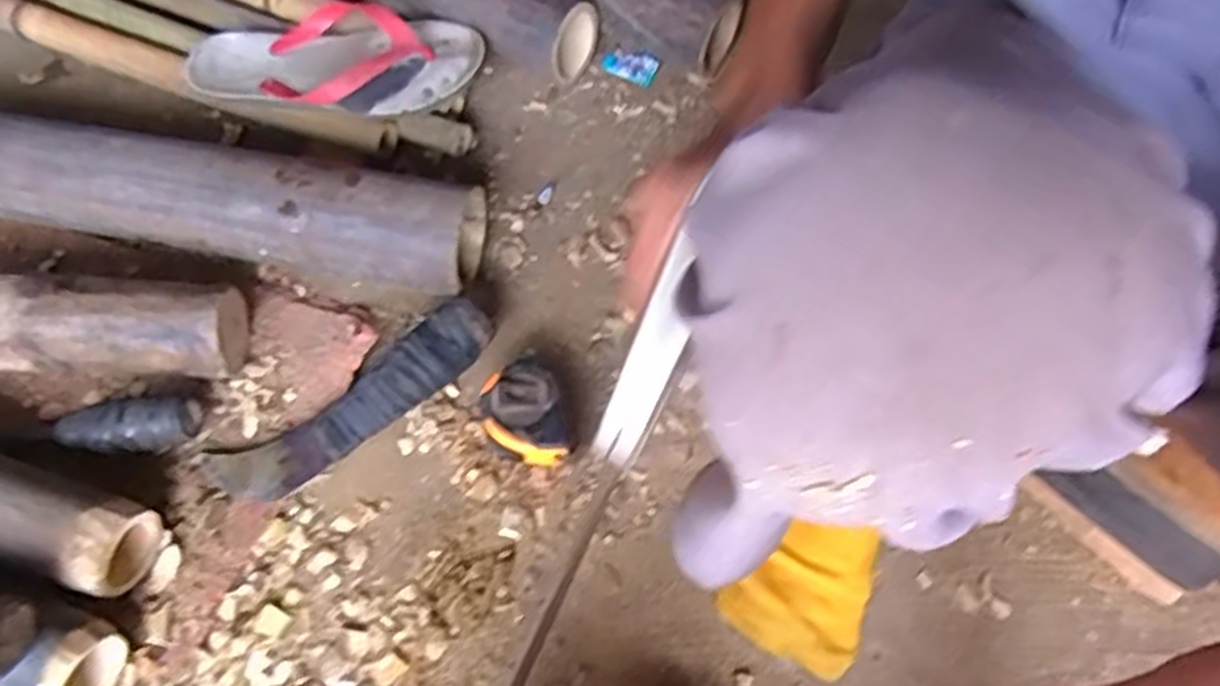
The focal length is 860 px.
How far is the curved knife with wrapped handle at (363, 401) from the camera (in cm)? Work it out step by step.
Edge pixels: (221, 488), (490, 320)
True span across the view ≈ 21.7 cm
Apparent span = √((490 - 221)² + (488 - 320)²) = 317 px
Distance = focal length · true span / apparent span = 860 · 21.7 / 317 = 58.9 cm
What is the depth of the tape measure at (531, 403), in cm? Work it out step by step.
Edge pixels: (530, 353), (530, 465)
True span across the view ≈ 7.7 cm
Apparent span = 465 - 353 = 112 px
Distance = focal length · true span / apparent span = 860 · 7.7 / 112 = 59.1 cm
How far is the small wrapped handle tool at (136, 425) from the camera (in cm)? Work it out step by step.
Edge pixels: (52, 423), (202, 423)
True span across the view ≈ 9.9 cm
Apparent span = 202 - 52 = 150 px
Distance = focal length · true span / apparent span = 860 · 9.9 / 150 = 56.8 cm
